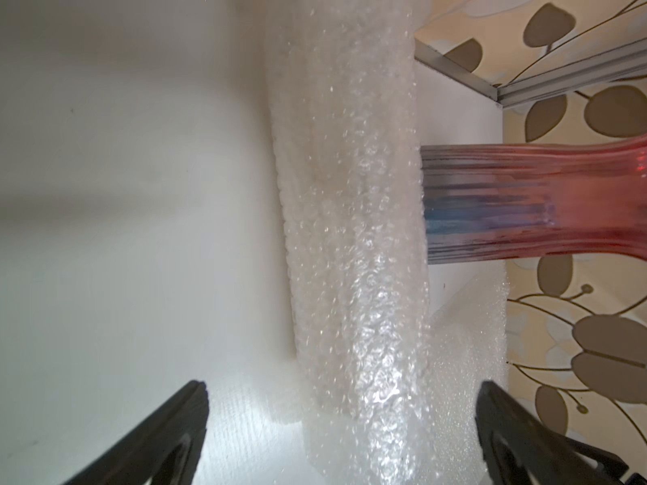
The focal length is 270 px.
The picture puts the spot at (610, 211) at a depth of 6.3in.
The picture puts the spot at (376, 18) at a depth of 5.8in.
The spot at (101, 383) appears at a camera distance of 5.6in.
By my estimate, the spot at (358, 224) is 6.1in from the camera.
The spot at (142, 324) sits 6.0in from the camera.
